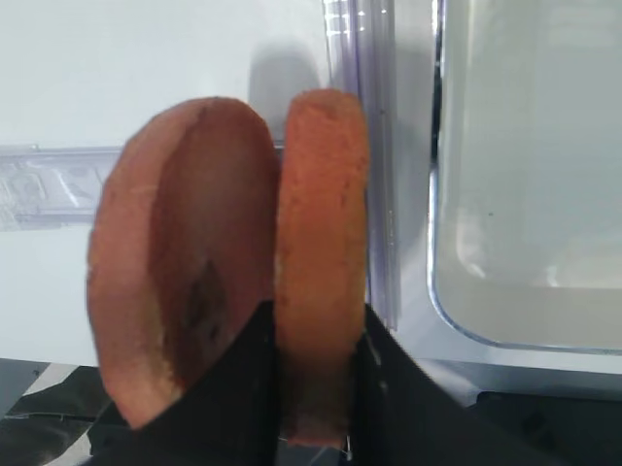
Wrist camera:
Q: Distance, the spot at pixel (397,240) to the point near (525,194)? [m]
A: approx 0.049 metres
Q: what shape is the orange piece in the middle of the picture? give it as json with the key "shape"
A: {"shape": "long rounded bar"}
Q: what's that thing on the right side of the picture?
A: it looks like a pale, shallow tray or container with rounded corners.
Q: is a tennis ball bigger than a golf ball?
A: yes, a tennis ball is bigger than a golf ball.
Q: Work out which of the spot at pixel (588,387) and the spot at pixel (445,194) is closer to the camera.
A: The spot at pixel (445,194), I think.
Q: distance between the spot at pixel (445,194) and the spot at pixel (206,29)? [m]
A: They're about 0.103 metres apart.
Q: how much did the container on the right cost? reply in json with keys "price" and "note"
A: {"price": null, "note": "can't tell the price from the photo"}
